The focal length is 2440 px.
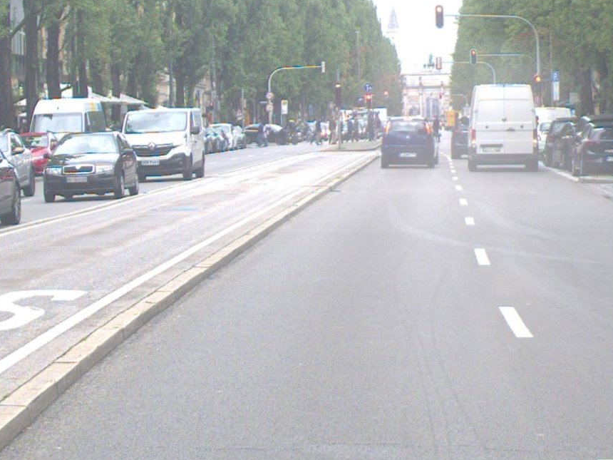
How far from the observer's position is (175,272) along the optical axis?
2281 centimetres

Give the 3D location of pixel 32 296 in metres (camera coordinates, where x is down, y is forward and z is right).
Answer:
(0.53, 19.84, -2.23)

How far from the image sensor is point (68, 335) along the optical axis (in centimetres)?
1620

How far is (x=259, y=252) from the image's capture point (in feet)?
90.2

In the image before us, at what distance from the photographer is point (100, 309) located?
18.1m

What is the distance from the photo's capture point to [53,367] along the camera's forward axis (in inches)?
559

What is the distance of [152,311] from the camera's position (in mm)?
18188

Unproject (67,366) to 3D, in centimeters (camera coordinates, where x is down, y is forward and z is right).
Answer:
(79, 1427, -139)

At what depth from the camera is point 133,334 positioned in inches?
643

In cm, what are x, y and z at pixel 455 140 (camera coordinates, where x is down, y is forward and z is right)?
(-275, 7551, 462)

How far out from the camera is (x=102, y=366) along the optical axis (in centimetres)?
1464

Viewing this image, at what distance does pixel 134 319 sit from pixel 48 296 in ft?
8.55

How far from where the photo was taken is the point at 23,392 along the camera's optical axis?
12831 mm
